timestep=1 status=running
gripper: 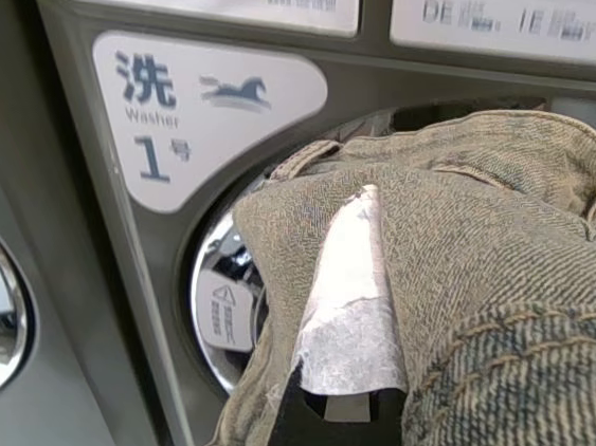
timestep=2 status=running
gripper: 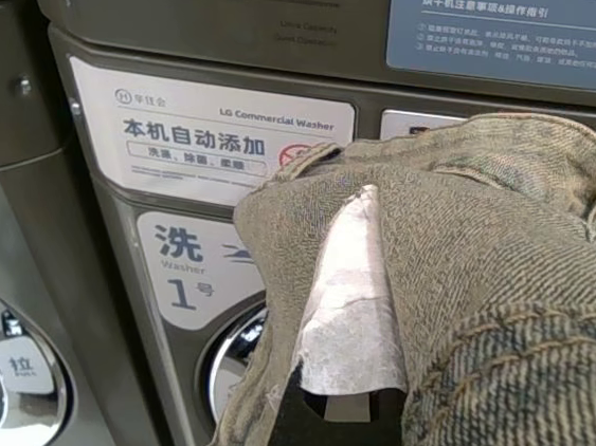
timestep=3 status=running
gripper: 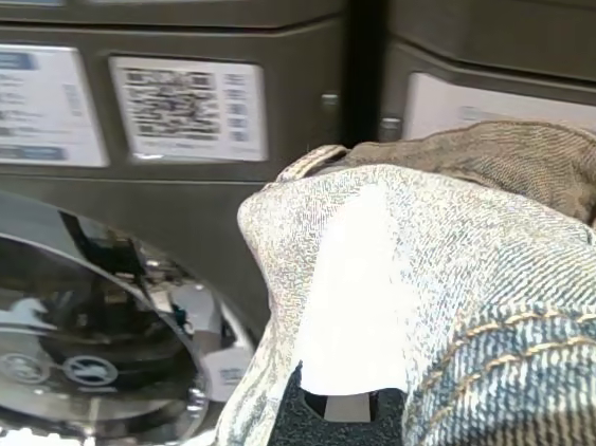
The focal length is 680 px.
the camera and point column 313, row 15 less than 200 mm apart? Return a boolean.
False

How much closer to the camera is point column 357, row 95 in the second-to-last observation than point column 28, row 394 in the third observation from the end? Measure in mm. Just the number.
388

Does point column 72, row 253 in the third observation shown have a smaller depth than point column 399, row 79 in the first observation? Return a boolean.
False

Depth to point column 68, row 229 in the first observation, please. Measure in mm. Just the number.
625

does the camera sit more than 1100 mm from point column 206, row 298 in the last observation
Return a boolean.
False

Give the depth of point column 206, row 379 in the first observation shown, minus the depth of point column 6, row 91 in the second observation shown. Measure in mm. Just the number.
171

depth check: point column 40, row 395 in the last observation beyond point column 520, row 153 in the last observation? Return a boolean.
True

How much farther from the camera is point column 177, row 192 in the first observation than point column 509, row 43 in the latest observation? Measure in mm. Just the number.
107

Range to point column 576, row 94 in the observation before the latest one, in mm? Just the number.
385

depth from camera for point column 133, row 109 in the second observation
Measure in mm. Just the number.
463

